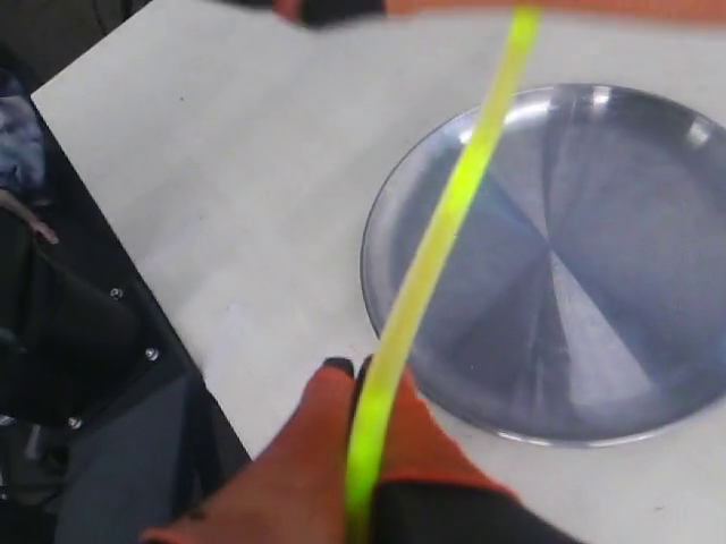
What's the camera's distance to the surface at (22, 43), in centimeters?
Looks like 156.9 cm.
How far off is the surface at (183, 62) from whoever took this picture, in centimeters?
Maybe 64.9 cm.
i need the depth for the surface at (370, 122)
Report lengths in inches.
The camera is 19.7 in from the surface at (370, 122).
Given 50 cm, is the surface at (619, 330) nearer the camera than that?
Yes.
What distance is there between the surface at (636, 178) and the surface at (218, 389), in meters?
They're about 0.332 m apart.
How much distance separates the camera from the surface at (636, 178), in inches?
I'd say 15.2 in.
